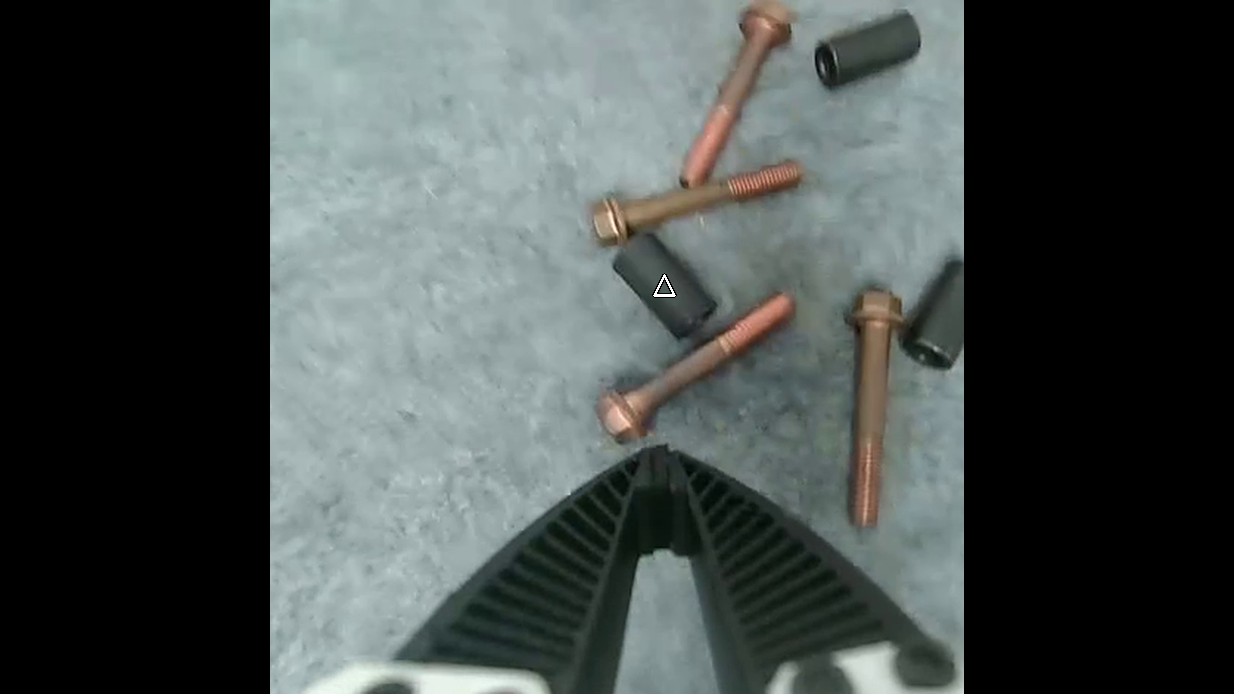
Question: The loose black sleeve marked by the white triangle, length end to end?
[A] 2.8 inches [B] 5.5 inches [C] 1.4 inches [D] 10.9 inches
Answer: [C]

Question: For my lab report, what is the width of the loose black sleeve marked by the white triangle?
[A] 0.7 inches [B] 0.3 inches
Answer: [A]

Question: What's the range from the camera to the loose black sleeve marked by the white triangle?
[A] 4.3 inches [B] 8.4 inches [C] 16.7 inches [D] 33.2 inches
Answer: [B]

